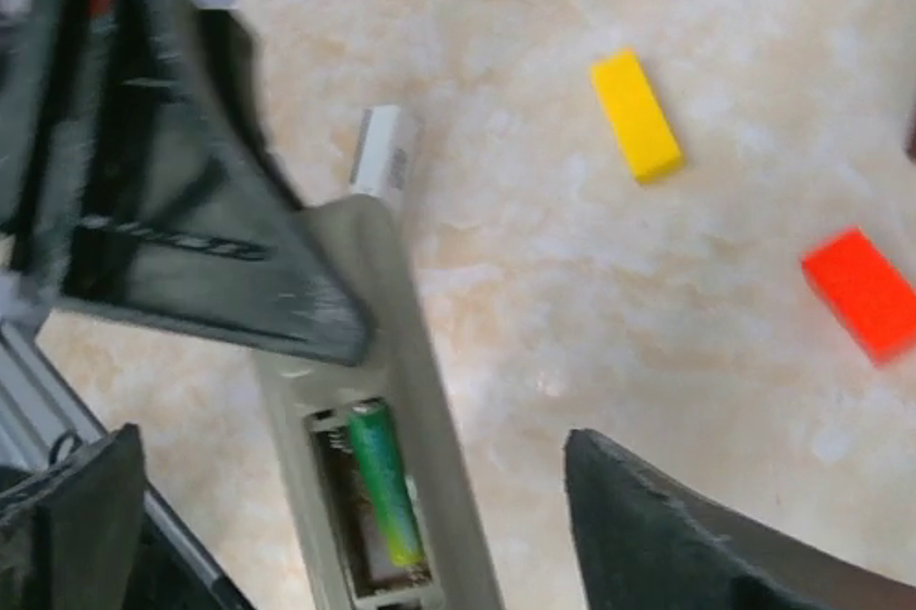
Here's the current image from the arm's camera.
The green battery stays where it is. Does the yellow block at (x=647, y=142) need to move up or down in the image to get there?
A: down
B: up
A
Would a robot that picked up the green battery and carried it to the yellow block at (x=647, y=142) need to move it farther from the camera or closer to the camera?
A: farther
B: closer
A
Along the image's horizontal axis, which side of the yellow block at (x=647, y=142) do the jaws fall on?
A: right
B: left
B
Measured against the yellow block at (x=647, y=142), does the green battery sit left or right in the frame?
A: right
B: left
B
